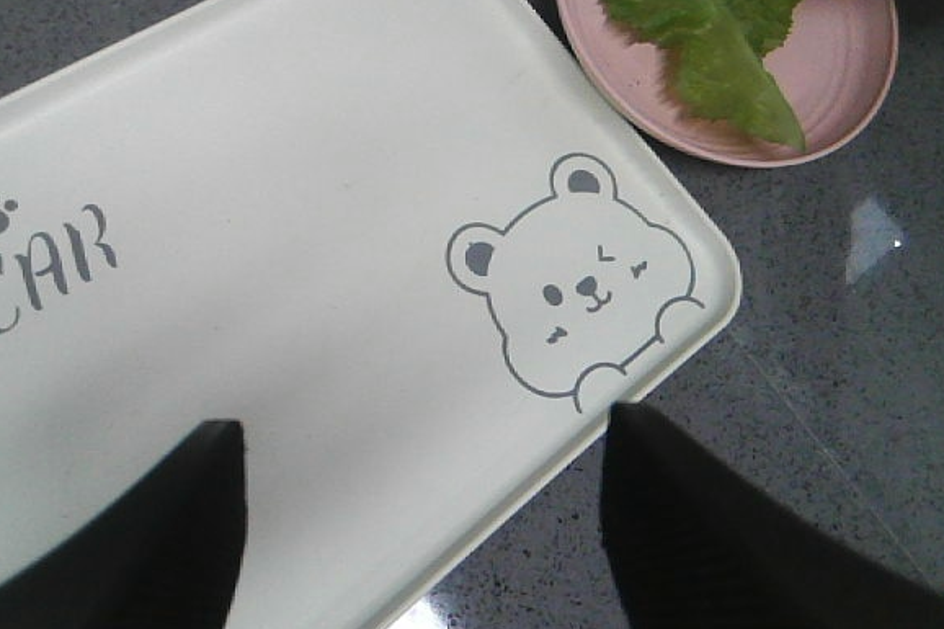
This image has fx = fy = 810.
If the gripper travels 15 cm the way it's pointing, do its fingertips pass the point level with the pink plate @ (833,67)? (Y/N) N.
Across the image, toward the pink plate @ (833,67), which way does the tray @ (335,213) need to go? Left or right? Right.
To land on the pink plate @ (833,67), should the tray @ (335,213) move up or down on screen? Up.
